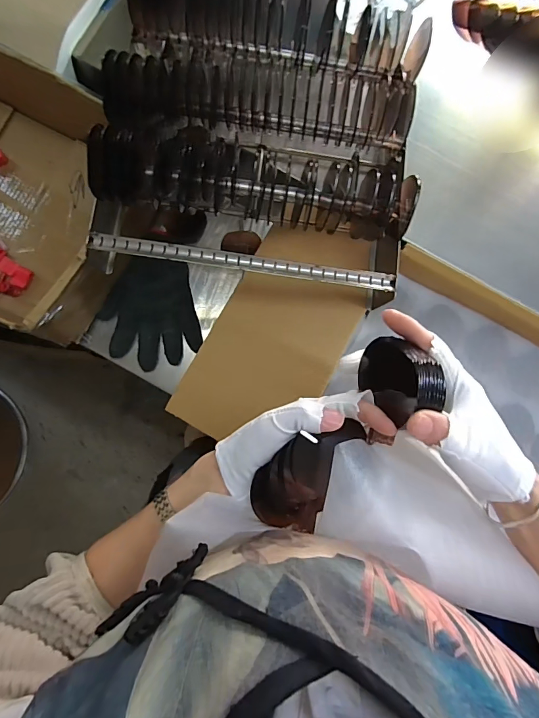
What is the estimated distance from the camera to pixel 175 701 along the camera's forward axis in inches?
6.46

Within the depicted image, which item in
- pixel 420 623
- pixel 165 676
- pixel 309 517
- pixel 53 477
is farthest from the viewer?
pixel 53 477

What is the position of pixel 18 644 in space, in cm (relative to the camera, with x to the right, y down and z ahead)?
(-16.9, 19.0, 27.1)

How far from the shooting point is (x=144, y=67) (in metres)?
0.330

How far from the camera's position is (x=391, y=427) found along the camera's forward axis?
0.264 meters

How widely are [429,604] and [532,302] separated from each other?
3.484 ft

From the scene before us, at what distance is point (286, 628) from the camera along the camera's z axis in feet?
0.584

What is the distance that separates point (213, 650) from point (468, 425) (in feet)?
0.647

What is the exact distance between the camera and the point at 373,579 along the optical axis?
0.718 feet

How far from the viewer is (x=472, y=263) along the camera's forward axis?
1107mm

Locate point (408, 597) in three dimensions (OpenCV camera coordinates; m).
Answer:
(0.071, 0.122, 0.212)

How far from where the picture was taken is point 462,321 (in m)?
0.502

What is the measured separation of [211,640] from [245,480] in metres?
0.119

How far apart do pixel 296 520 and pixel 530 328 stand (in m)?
0.386

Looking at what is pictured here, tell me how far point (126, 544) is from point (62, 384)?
1.121 metres

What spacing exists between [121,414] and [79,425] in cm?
14.4

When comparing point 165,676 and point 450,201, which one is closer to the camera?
point 165,676

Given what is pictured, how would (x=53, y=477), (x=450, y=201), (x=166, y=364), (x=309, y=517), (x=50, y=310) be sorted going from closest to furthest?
(x=309, y=517) < (x=50, y=310) < (x=166, y=364) < (x=450, y=201) < (x=53, y=477)

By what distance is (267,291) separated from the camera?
44.4 cm

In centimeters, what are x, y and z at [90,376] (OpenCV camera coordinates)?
(-59.5, 5.5, 128.5)

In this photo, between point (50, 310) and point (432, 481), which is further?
point (50, 310)

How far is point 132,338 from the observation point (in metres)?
0.558

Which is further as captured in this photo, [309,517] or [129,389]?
[129,389]
